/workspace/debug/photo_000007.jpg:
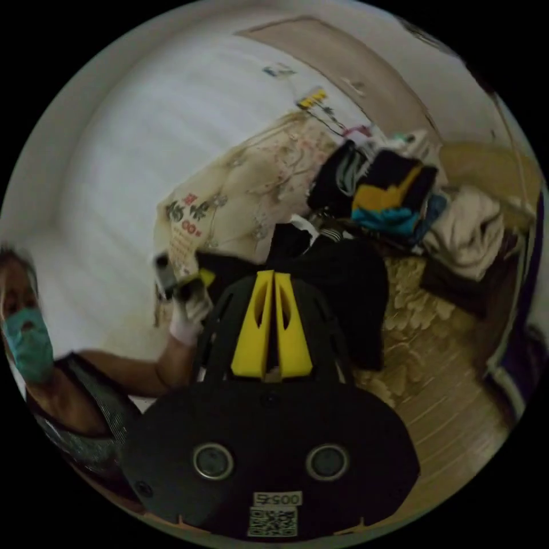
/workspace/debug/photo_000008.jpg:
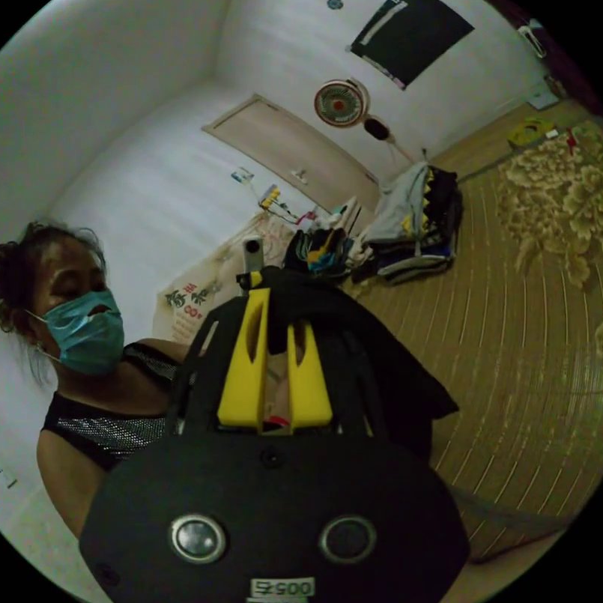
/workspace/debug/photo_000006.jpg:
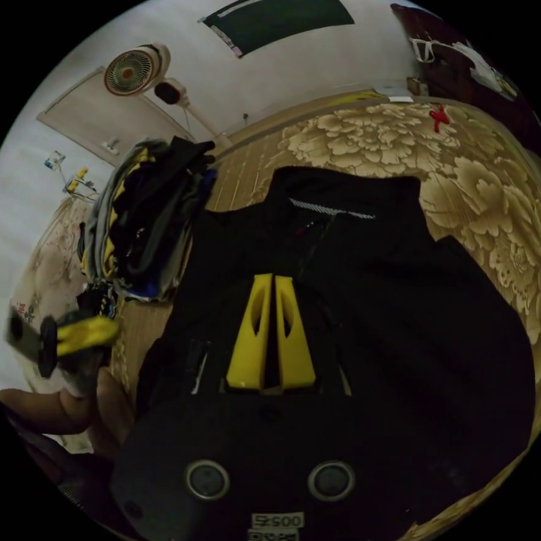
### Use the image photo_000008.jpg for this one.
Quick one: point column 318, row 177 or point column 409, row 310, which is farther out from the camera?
Measured from the camera, the farther of point column 409, row 310 and point column 318, row 177 is point column 318, row 177.

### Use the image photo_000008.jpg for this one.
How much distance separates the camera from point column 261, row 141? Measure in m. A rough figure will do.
Seen from the camera, point column 261, row 141 lies at a depth of 1.89m.

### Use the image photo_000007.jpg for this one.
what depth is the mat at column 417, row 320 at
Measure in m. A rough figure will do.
The mat at column 417, row 320 is at a depth of 0.27m.

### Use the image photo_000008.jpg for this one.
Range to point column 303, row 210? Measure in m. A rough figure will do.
Point column 303, row 210 appears at a camera distance of 2.00m.

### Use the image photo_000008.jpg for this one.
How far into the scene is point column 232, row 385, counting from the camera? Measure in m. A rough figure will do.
The distance from the camera to point column 232, row 385 comes out to 0.07m.

